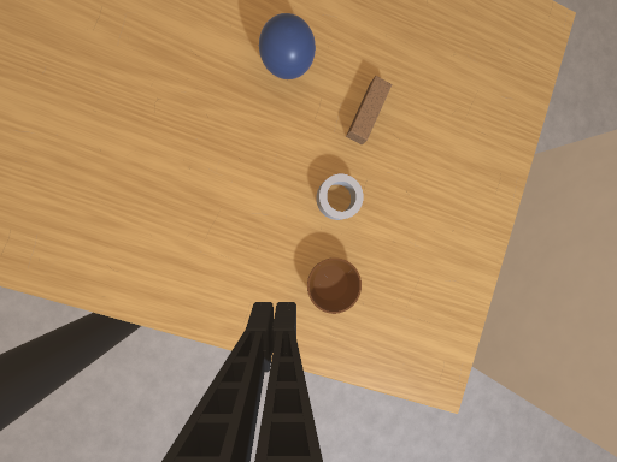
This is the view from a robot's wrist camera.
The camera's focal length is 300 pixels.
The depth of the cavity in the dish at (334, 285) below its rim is 2 cm.
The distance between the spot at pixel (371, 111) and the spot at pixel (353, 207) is 11 cm.
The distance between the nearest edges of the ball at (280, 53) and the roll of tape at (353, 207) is 11 cm.
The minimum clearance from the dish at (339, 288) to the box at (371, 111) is 13 cm.
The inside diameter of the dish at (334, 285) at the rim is 5 cm.
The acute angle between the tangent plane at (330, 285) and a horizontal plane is 0°.
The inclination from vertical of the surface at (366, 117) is 90°.
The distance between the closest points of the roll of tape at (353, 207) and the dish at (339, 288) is 4 cm.
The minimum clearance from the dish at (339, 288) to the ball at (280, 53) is 19 cm.
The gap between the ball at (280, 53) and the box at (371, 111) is 7 cm.
